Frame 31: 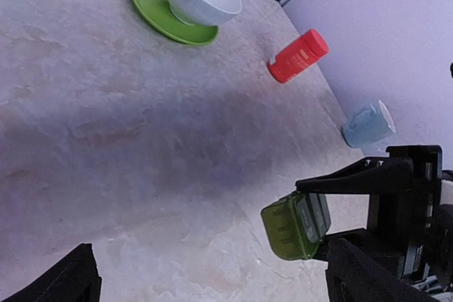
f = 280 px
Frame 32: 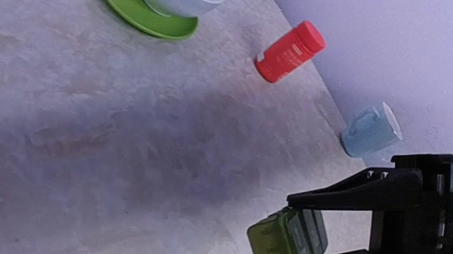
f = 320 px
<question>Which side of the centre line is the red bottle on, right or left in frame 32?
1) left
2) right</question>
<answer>2</answer>
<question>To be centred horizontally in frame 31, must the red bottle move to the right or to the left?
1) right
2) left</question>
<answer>2</answer>
